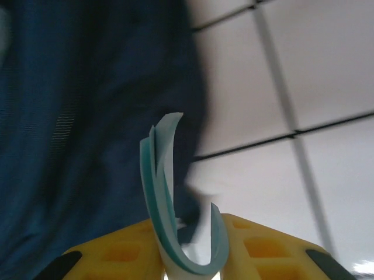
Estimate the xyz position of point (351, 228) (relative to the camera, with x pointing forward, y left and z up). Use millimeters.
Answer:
(151, -109, -57)

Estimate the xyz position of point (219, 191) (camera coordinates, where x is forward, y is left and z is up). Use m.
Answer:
(0.180, -0.025, -0.038)

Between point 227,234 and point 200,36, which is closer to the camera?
point 227,234

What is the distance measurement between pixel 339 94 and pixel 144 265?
6.31 inches

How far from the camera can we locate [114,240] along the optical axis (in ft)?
0.232

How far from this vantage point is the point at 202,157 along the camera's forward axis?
0.607 ft

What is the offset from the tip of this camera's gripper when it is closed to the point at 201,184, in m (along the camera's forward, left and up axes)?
(0.092, -0.010, 0.001)

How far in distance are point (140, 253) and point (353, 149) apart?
152 mm

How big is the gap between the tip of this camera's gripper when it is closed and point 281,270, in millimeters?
42

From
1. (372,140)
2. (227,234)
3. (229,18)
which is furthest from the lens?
(229,18)

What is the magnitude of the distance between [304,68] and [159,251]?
154mm

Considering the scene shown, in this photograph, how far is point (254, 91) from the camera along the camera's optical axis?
0.171m

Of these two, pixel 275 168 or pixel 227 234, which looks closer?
pixel 227 234

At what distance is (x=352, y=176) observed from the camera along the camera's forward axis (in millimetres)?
150

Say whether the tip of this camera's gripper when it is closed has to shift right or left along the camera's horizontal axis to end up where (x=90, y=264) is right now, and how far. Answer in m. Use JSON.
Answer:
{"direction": "left", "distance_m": 0.027}

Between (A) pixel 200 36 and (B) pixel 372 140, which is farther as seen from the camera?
(A) pixel 200 36

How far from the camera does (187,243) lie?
0.191 meters

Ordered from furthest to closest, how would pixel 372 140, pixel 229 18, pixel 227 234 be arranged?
pixel 229 18
pixel 372 140
pixel 227 234

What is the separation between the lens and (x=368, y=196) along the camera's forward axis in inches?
5.80

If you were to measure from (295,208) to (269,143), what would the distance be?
49 mm

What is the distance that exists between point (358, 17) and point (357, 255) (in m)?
0.156

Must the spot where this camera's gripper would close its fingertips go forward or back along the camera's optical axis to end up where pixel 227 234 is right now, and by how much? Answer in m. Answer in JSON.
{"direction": "back", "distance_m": 0.022}

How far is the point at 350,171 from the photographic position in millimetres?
151

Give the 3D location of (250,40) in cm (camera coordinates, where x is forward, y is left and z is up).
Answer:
(17.1, -4.7, 7.7)

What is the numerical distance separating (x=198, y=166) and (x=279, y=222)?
0.238ft

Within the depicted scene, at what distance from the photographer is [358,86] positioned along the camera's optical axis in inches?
5.85

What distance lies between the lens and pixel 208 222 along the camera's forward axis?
18.4 centimetres
